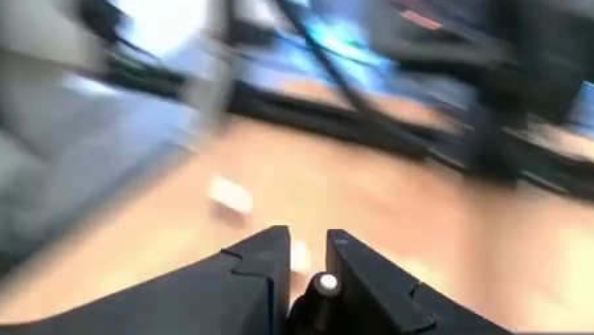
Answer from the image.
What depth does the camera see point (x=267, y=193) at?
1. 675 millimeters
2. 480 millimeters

2

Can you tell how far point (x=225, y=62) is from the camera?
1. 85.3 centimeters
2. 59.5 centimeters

2

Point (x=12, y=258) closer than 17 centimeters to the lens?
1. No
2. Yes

1

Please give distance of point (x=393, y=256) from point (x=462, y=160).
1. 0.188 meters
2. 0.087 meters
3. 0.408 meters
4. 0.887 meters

1

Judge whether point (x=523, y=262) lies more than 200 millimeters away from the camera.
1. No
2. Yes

2

